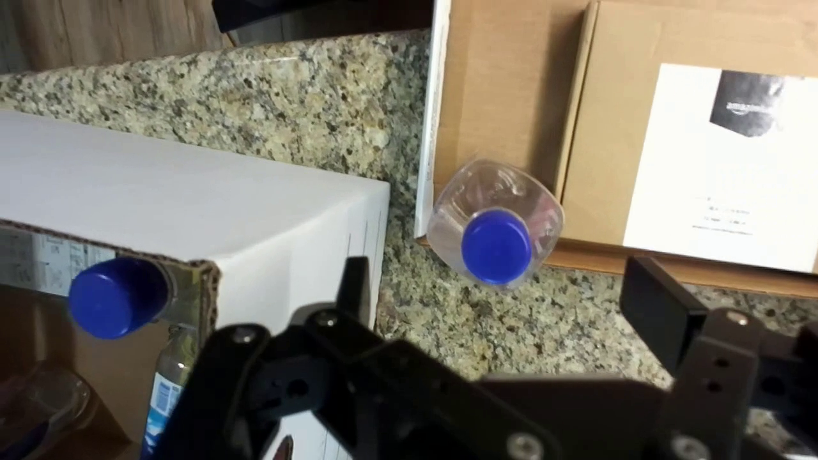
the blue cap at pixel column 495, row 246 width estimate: 0.029 m
